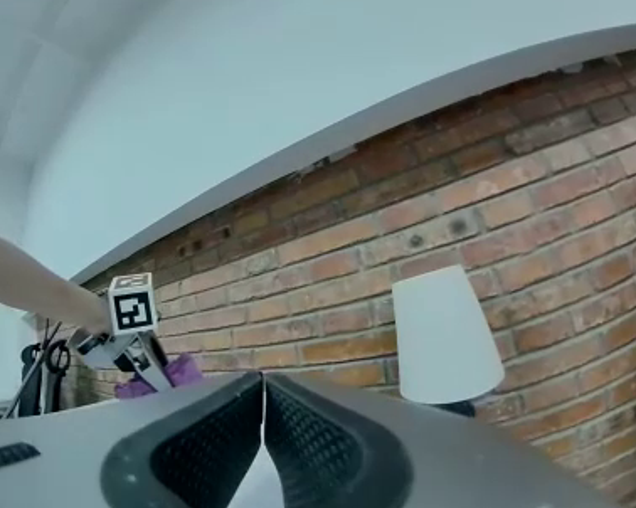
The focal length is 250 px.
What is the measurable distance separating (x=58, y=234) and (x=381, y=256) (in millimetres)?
1609

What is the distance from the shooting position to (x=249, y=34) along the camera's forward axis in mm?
557

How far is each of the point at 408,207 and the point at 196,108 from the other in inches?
23.85

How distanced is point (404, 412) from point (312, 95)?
0.535 metres

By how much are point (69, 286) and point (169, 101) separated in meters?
0.701

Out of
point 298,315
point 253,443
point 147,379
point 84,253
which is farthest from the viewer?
point 84,253

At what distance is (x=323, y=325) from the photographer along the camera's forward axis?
548 mm

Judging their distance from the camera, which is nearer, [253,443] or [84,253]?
[253,443]

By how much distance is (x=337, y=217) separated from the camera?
56.9cm

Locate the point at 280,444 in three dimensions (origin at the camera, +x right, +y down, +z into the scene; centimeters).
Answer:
(-1.2, 7.8, 8.9)

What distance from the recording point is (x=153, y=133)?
2.159 feet

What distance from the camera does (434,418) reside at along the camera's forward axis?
0.246ft

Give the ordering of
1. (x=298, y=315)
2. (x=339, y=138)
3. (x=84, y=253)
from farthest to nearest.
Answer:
1. (x=84, y=253)
2. (x=298, y=315)
3. (x=339, y=138)

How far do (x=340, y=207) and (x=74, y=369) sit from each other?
5.580 ft

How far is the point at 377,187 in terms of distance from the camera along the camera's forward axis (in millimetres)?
545

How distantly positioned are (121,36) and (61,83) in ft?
2.199

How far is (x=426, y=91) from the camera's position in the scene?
16.25 inches

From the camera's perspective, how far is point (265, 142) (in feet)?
1.610

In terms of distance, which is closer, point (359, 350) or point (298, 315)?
point (359, 350)

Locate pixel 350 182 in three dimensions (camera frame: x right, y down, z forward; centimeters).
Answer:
(7.6, -15.9, 56.6)

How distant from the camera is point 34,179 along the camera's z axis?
149.9 cm

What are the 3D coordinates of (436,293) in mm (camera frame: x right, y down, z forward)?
(166, 54, 351)

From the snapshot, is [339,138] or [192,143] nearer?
[339,138]
